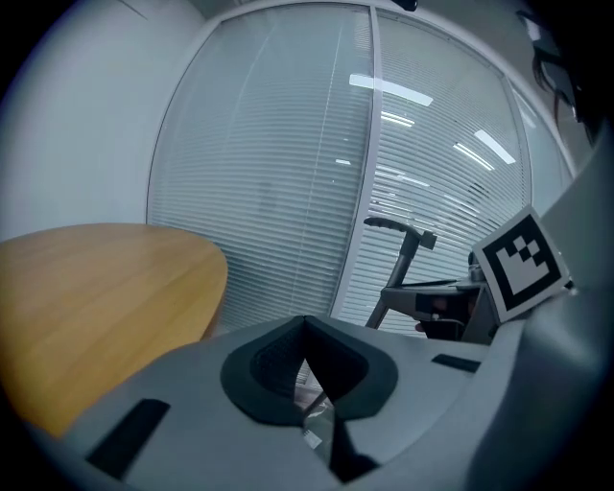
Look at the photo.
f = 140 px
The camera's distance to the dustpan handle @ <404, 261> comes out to 16.6 centimeters.
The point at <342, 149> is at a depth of 41.8 centimeters.
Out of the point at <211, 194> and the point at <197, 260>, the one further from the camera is the point at <211, 194>.
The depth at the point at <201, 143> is 46.6 centimeters.
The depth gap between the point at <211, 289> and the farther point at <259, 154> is 25.1 centimeters.
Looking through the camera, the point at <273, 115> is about 41.7 centimeters away.
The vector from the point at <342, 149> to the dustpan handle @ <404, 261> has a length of 42.2 centimeters.
